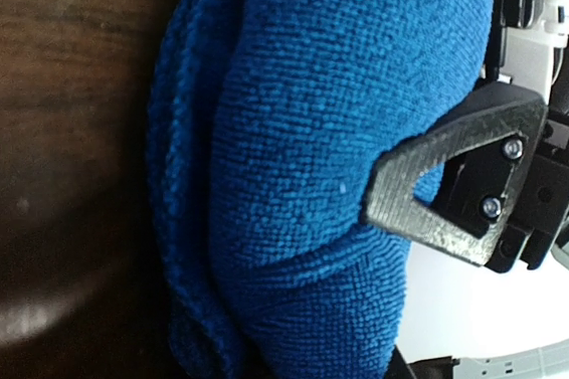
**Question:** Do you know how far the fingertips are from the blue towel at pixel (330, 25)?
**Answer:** 8.5 cm

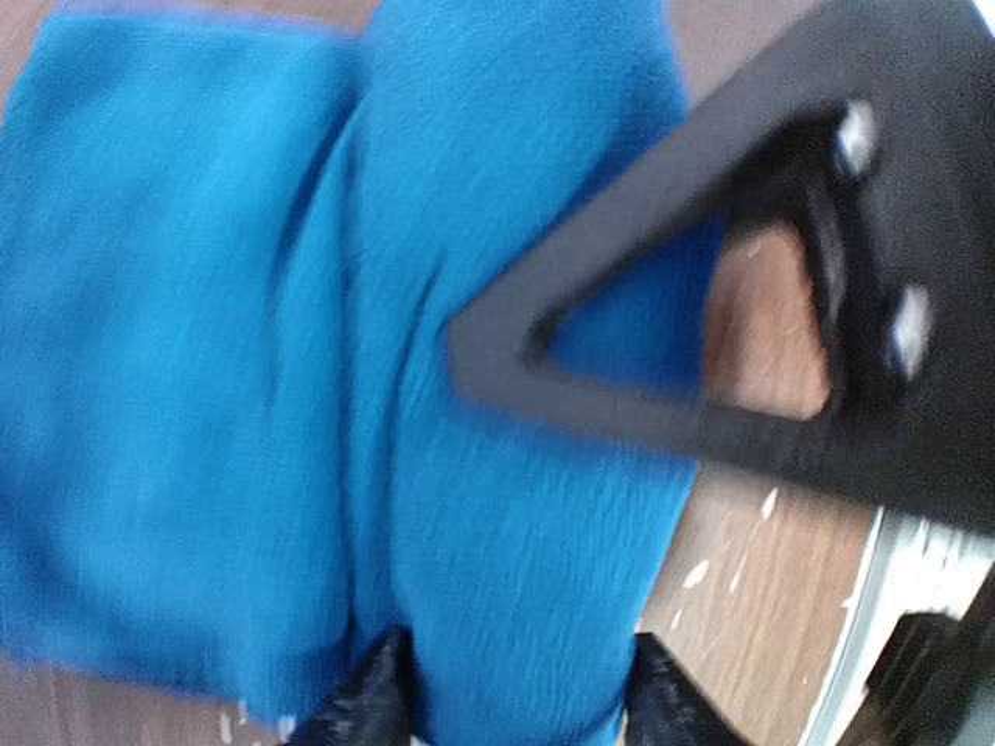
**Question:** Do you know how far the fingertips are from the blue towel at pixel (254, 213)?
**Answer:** 10.3 cm

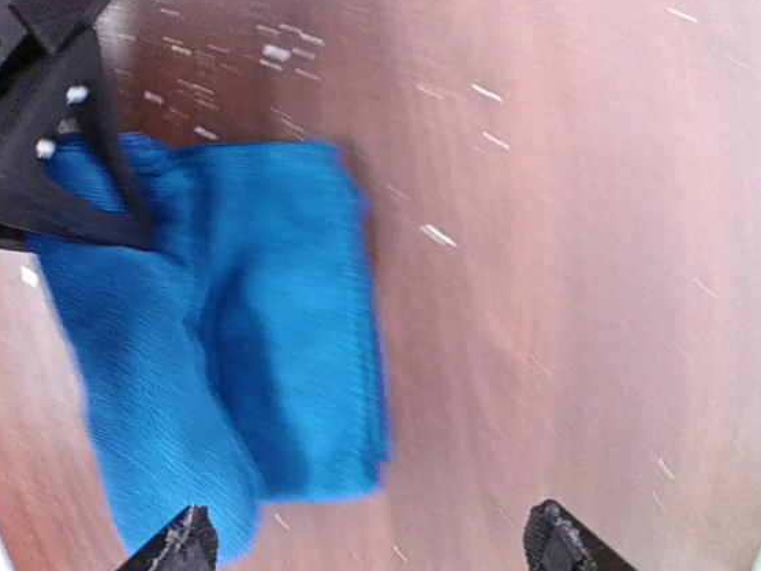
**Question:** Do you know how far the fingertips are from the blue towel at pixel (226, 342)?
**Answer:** 9.8 cm

